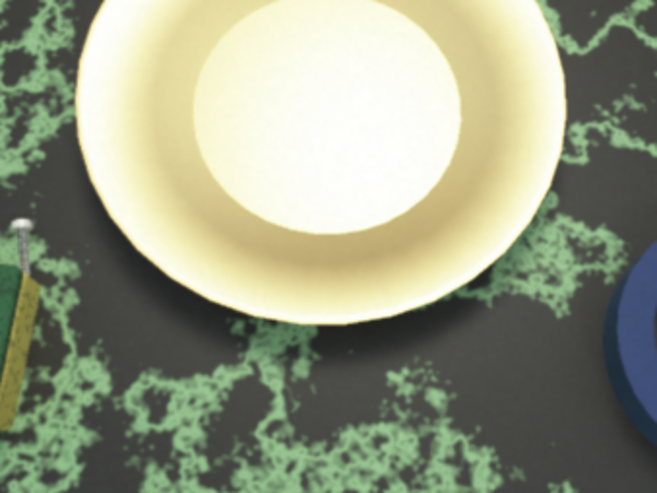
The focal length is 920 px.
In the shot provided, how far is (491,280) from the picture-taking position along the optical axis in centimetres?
40.1

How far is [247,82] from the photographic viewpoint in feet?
1.41

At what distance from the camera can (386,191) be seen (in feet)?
1.35

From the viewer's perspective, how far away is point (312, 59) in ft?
1.42

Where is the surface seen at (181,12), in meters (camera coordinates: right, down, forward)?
(-0.065, -0.106, 0.432)

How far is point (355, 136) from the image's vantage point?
16.52 inches

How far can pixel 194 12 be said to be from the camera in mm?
435

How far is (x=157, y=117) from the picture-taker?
16.48 inches

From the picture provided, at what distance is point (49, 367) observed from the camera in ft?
1.30

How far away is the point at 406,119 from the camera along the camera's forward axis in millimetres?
422
